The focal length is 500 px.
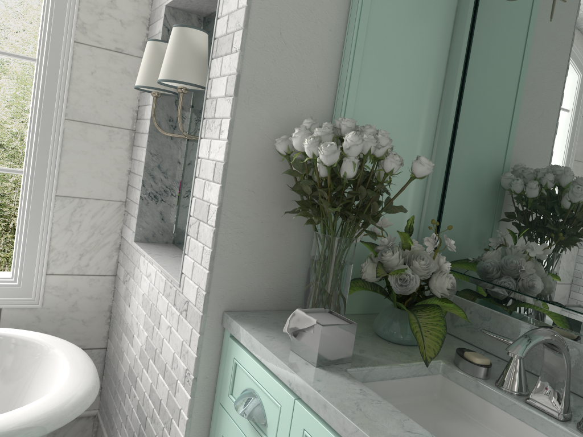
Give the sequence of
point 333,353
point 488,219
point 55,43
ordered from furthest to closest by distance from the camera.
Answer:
point 55,43, point 488,219, point 333,353

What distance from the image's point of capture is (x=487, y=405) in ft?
4.27

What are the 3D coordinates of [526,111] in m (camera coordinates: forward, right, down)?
(1.55, 0.72, -0.26)

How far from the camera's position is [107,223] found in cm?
254

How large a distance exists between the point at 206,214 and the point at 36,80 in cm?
129

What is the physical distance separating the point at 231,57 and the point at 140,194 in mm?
1022

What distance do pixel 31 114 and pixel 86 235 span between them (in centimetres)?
63

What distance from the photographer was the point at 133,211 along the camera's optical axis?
242 cm

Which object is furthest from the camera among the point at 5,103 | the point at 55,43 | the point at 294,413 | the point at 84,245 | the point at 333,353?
the point at 5,103

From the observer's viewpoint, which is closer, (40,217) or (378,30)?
(378,30)

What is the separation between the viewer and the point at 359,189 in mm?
1379

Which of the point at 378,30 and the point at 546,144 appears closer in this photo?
the point at 546,144

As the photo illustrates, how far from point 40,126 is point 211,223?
4.18ft

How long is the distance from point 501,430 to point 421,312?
35cm

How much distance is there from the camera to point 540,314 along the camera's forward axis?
1.43 meters

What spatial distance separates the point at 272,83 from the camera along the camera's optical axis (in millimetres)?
1563

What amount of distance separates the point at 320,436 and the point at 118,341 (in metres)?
1.62

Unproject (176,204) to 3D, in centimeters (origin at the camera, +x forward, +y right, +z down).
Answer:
(242, -55, 3)

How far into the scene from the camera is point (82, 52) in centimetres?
238

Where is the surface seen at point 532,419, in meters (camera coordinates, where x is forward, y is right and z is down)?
(1.19, 0.57, 0.53)

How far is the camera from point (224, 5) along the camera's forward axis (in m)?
1.65

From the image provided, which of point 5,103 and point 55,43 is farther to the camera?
point 5,103

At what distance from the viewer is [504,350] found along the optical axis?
4.99 ft
